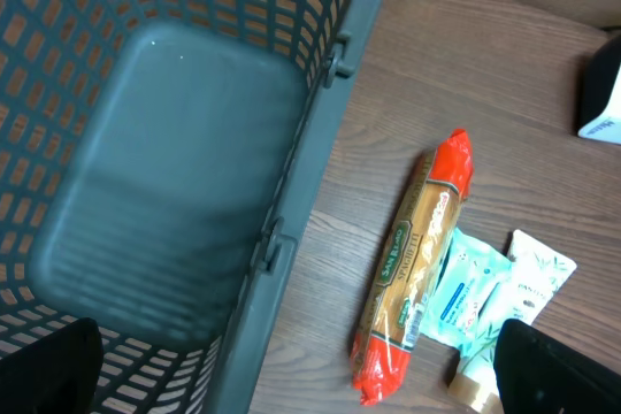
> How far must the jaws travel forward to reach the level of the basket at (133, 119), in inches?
roughly 14.6 inches
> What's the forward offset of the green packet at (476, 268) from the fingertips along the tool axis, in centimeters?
roughly 28.0 centimeters
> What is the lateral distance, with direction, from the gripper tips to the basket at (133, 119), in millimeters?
189 millimeters left
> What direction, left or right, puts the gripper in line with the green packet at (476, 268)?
right
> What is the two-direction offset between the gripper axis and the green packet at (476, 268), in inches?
8.2 inches right / 6.9 inches down
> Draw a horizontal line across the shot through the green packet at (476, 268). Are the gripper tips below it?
yes
